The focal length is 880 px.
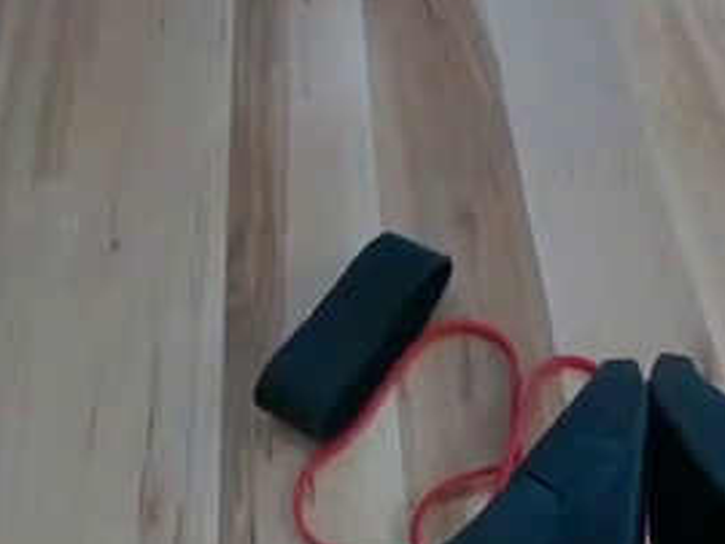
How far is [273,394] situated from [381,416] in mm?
28

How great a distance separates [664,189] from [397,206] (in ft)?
0.270

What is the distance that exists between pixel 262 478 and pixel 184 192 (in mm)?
95

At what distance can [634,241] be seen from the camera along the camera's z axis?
251 mm

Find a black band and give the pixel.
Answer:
(351,332)

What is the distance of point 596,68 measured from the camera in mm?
290

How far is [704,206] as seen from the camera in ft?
0.834

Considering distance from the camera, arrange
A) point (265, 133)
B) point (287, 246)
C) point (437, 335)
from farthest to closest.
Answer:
point (265, 133) → point (287, 246) → point (437, 335)

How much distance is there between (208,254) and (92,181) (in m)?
0.046

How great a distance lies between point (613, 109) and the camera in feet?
0.916

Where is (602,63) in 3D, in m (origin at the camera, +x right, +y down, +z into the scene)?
(0.082, -0.072, 0.291)

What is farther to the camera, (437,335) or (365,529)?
(437,335)

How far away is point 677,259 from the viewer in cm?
24.5

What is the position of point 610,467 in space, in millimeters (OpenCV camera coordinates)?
(21, 17, 72)

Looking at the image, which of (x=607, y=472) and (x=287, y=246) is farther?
(x=287, y=246)

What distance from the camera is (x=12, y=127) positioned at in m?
0.299

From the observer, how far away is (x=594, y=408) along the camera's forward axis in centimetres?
8.5

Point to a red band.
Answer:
(397, 486)

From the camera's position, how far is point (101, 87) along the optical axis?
306 millimetres
